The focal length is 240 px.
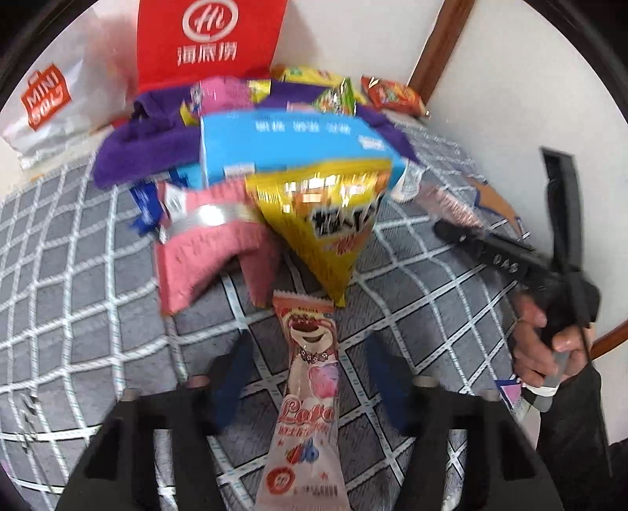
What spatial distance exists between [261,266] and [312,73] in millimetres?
451

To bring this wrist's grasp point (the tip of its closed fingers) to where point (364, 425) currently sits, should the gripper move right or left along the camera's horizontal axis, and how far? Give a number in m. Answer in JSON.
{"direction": "right", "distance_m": 0.031}

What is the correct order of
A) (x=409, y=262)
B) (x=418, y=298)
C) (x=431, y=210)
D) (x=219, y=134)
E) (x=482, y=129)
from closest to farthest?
(x=219, y=134) < (x=418, y=298) < (x=409, y=262) < (x=431, y=210) < (x=482, y=129)

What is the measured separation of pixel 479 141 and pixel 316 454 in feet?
2.294

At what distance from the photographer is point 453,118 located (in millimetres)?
476

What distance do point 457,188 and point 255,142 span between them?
0.981ft

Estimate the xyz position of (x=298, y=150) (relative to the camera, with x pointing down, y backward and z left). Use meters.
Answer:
(-0.079, -0.142, 0.007)

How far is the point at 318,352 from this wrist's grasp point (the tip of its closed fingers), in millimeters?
26

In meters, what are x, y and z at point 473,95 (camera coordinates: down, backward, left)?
(-0.461, -0.389, -0.426)

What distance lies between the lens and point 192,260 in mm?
109

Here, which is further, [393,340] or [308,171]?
[393,340]

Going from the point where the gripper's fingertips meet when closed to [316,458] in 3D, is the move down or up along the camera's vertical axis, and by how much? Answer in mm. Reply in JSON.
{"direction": "down", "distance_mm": 31}

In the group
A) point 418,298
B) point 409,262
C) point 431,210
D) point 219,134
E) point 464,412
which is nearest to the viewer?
point 464,412

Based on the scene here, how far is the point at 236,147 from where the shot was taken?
13.0cm

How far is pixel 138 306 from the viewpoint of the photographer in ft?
0.390

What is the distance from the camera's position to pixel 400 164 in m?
0.172

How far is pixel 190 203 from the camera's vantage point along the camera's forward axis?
10.6 cm

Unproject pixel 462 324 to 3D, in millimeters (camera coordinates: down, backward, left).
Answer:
(41, -164, -123)

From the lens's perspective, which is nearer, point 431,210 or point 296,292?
point 296,292

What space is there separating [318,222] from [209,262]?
0.181 ft

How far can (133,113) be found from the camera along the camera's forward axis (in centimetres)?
18.9

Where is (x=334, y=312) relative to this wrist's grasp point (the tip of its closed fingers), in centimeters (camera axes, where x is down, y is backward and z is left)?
(-1.1, -1.4, -1.5)

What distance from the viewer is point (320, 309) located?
0.456 feet

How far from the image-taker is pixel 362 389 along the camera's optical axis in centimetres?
12.3

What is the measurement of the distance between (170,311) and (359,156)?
0.160 metres

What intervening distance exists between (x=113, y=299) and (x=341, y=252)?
0.145 m

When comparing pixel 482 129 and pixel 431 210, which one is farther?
pixel 482 129
